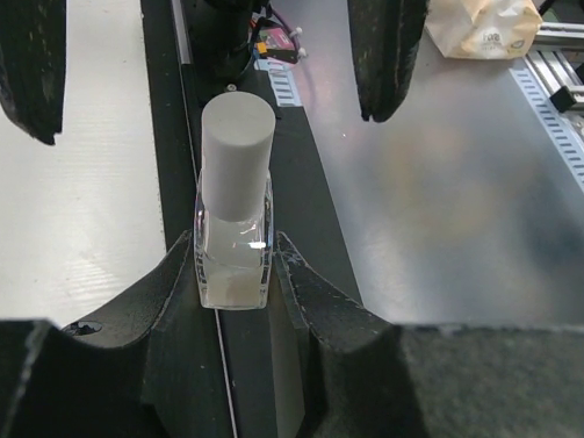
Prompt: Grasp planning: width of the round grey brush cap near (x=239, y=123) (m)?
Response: 0.014 metres.

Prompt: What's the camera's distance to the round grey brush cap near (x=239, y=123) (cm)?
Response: 9.5 centimetres.

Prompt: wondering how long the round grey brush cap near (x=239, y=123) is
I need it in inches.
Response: 1.2 inches.

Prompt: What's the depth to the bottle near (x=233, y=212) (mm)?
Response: 106 millimetres.

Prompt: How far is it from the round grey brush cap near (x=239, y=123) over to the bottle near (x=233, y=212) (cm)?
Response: 2.2 centimetres.

